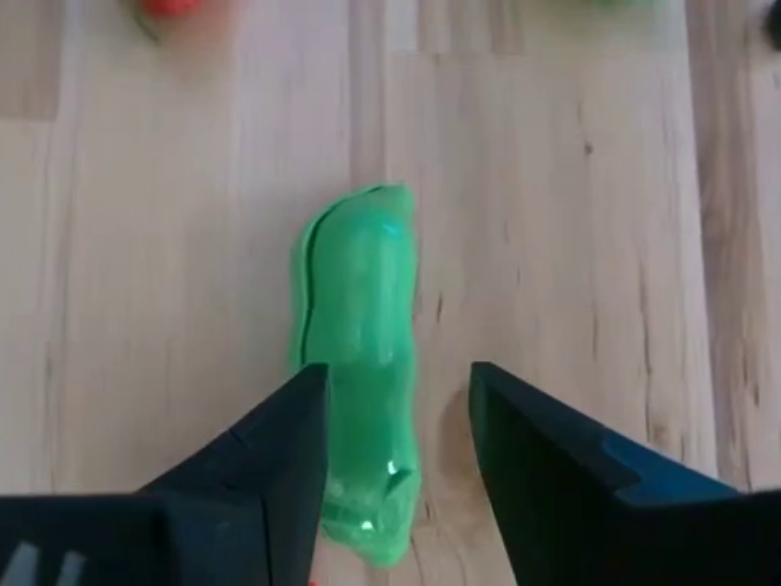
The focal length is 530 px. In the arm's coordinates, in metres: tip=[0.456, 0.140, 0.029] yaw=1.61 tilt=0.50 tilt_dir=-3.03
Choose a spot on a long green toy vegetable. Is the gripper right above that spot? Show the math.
Long green toy vegetable: at (360, 391)
Going straight down, the gripper lands at: (406, 384)
Offset right in the image ≈ -0.010 m
Offset up in the image ≈ -0.002 m
Image right, in the arm's axes = (cos(yaw), sin(yaw)) = (cos(1.61), sin(1.61)) = (-0.039, 0.999)
Image up, in the arm's axes = (-sin(yaw), cos(yaw)) = (-0.999, -0.039)
Move = offset right × image right + offset up × image up = -0.010 × (-0.039, 0.999) + (-0.002) × (-0.999, -0.039) = (0.002, -0.010) m
New position = tip + move = (0.456, 0.140) + (0.002, -0.010) = (0.458, 0.130) m
Distance to move = √(0.002² + (-0.010)²) = 0.010 m
Lined up (within 0.02 m)? 0.010 < 0.02, so yes
